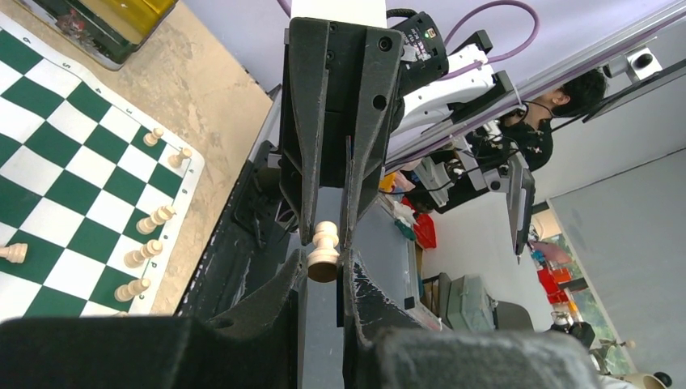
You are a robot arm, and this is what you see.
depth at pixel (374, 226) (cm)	88
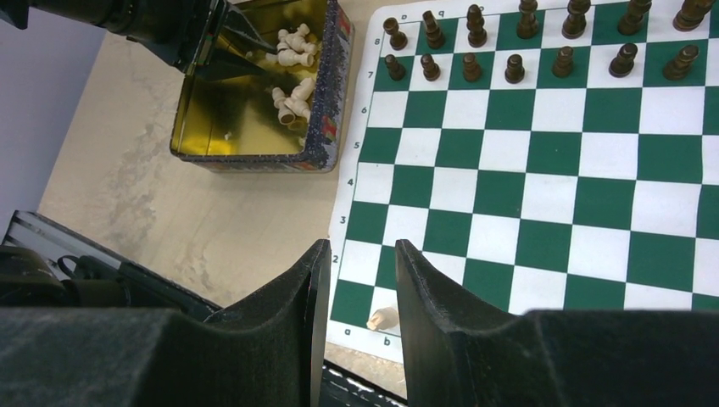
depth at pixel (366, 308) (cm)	32
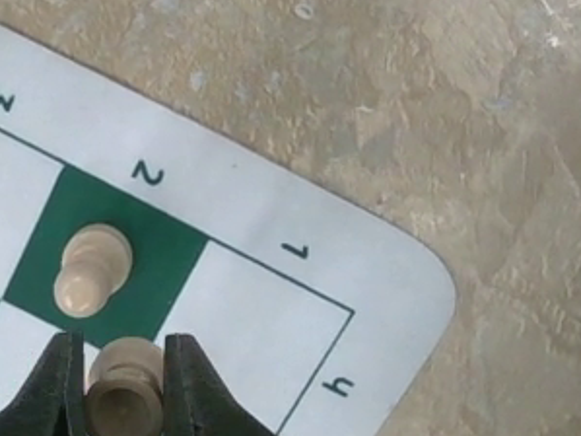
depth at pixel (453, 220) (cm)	20
